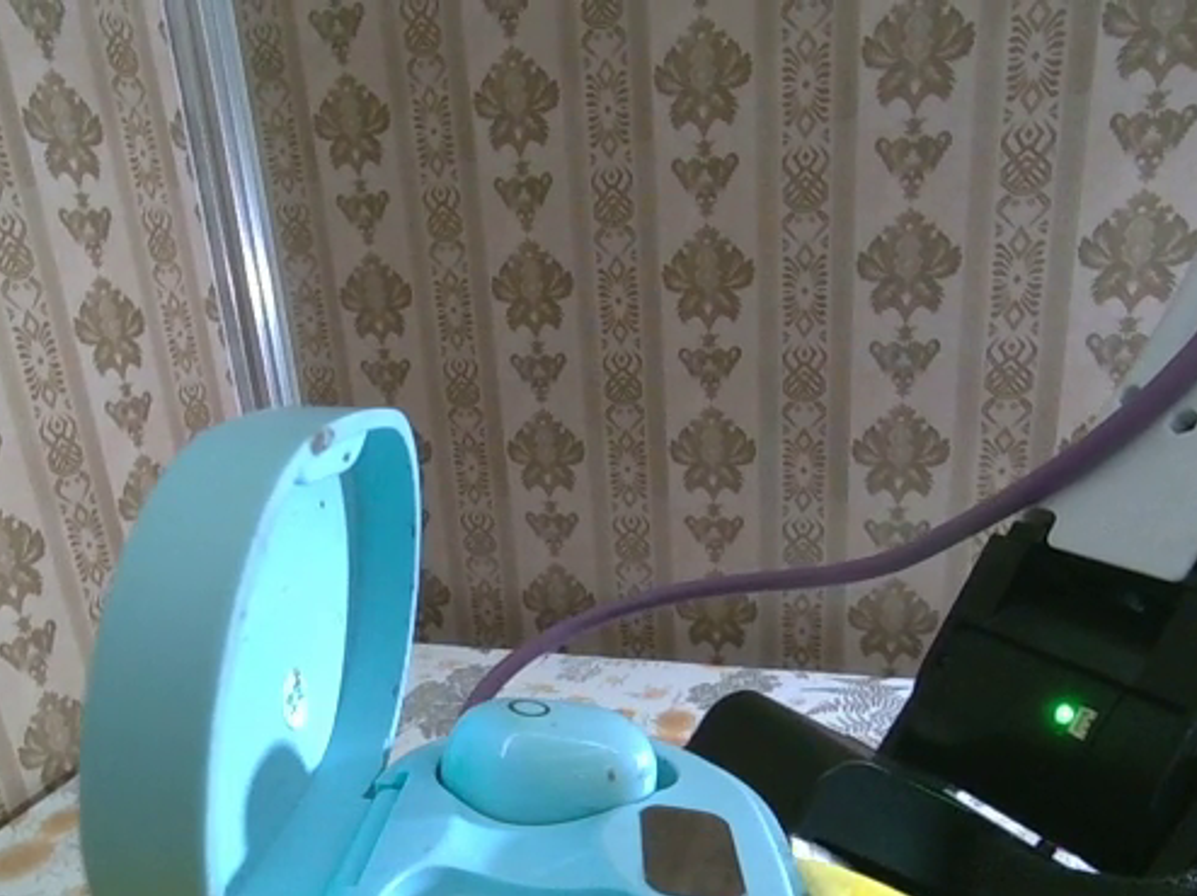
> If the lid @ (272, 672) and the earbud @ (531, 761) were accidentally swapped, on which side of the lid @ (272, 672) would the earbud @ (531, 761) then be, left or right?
Left
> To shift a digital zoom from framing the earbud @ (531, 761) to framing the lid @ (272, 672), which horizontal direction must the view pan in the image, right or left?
Left
